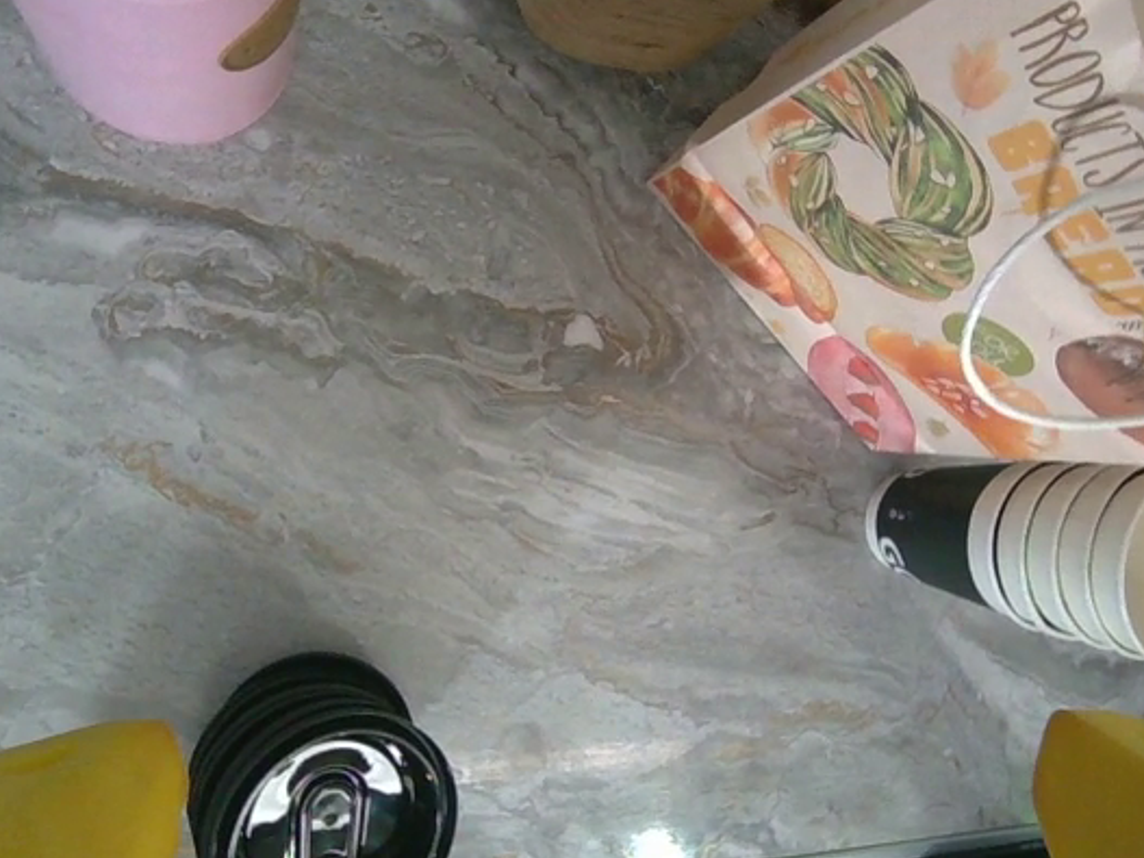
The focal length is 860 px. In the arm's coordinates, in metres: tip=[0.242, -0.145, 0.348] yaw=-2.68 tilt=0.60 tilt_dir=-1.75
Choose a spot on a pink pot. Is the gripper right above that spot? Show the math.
Pink pot: at (174, 51)
Going straight down, the gripper lands at: (338, 533)
Offset right in the picture ≈ -0.063 m
Offset up in the picture ≈ 0.173 m
Picture right, in the arm's axes = (cos(yaw), sin(yaw)) = (cos(-2.68), sin(-2.68)) = (-0.895, -0.445)
Picture up, in the arm's axes = (-sin(yaw), cos(yaw)) = (0.445, -0.895)
Move = offset right × picture right + offset up × picture up = -0.063 × (-0.895, -0.445) + 0.173 × (0.445, -0.895) = (0.133, -0.127) m
Goal = tip + move = (0.242, -0.145) + (0.133, -0.127) = (0.375, -0.272) m
Length of the move = √(0.133² + (-0.127)²) = 0.184 m
Lined up (within 0.02 m)? 0.184 ≥ 0.02, so no
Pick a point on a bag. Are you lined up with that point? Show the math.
Bag: at (980, 87)
Going straight down, the gripper lands at: (338, 533)
Offset right in the picture ≈ 0.180 m
Offset up in the picture ≈ 0.153 m
Picture right, in the arm's axes = (cos(yaw), sin(yaw)) = (cos(-2.68), sin(-2.68)) = (-0.895, -0.445)
Picture up, in the arm's axes = (-sin(yaw), cos(yaw)) = (0.445, -0.895)
Move = offset right × picture right + offset up × picture up = 0.180 × (-0.895, -0.445) + 0.153 × (0.445, -0.895) = (-0.093, -0.217) m
Goal = tip + move = (0.242, -0.145) + (-0.093, -0.217) = (0.149, -0.362) m
Length of the move = √((-0.093)² + (-0.217)²) = 0.236 m
Lined up (within 0.02 m)? 0.236 ≥ 0.02, so no
